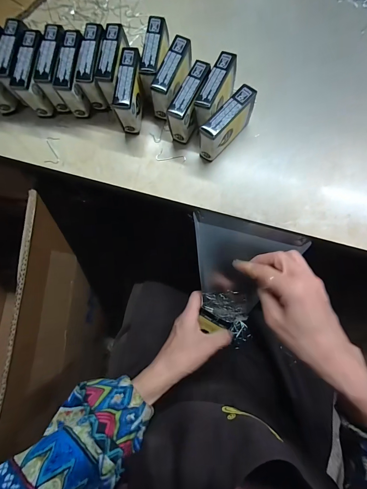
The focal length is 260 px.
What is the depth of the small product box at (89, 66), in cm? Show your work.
Endpoints: (89, 22), (95, 109)
Physical size ≈ 10.5 cm
Size in pixels = √((95 - 89)² + (109 - 22)²) = 87 px
Depth = focal length · physical size / size in pixels = 260 · 10.5 / 87 = 31.4 cm
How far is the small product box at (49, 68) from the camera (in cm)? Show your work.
Endpoints: (51, 24), (57, 111)
Physical size ≈ 10.5 cm
Size in pixels = √((57 - 51)² + (111 - 24)²) = 87 px
Depth = focal length · physical size / size in pixels = 260 · 10.5 / 87 = 31.4 cm
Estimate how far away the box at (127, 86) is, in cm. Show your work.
Endpoints: (127, 47), (127, 133)
Physical size ≈ 10.2 cm
Size in pixels = 133 - 47 = 86 px
Depth = focal length · physical size / size in pixels = 260 · 10.2 / 86 = 30.8 cm
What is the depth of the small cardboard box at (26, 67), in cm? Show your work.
Endpoints: (25, 30), (40, 117)
Physical size ≈ 10.6 cm
Size in pixels = √((40 - 25)² + (117 - 30)²) = 88 px
Depth = focal length · physical size / size in pixels = 260 · 10.6 / 88 = 31.3 cm
